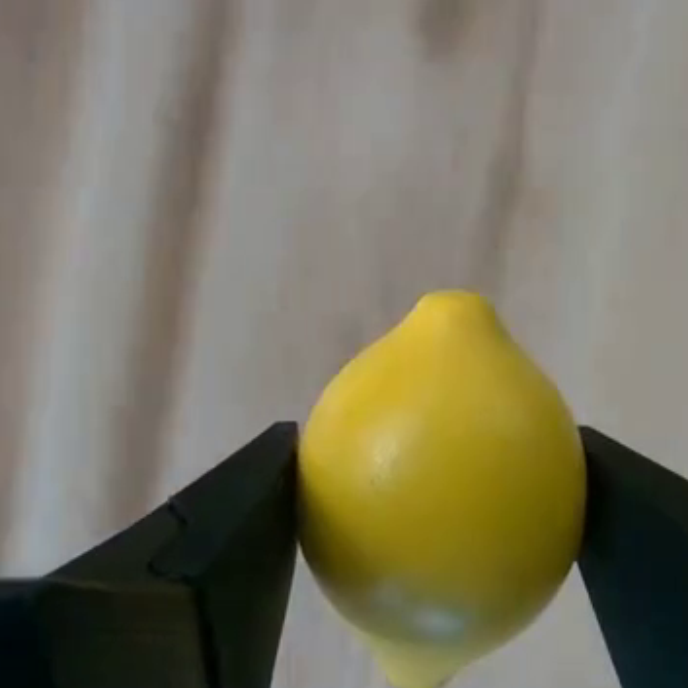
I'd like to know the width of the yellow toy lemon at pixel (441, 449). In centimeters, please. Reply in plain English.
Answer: The physical width of the yellow toy lemon at pixel (441, 449) comes out to 4.3 centimeters.
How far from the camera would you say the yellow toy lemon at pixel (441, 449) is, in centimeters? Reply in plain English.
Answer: Measured from the camera, the yellow toy lemon at pixel (441, 449) is 8.3 centimeters away.
